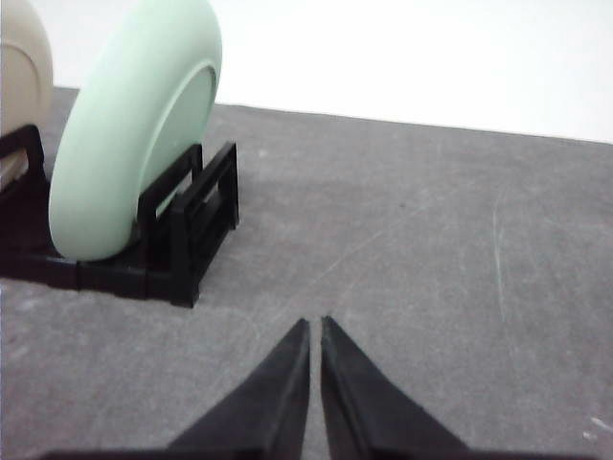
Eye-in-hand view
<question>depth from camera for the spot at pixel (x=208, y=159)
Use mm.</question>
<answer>505mm</answer>
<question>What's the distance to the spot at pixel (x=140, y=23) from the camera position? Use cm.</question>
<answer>21.5cm</answer>
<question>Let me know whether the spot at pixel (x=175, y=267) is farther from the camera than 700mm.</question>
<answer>Nope</answer>
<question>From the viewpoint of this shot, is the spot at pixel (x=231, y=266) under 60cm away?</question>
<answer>Yep</answer>
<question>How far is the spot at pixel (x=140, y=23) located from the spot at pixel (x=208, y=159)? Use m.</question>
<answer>0.293m</answer>
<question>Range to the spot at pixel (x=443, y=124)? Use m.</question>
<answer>0.672m</answer>
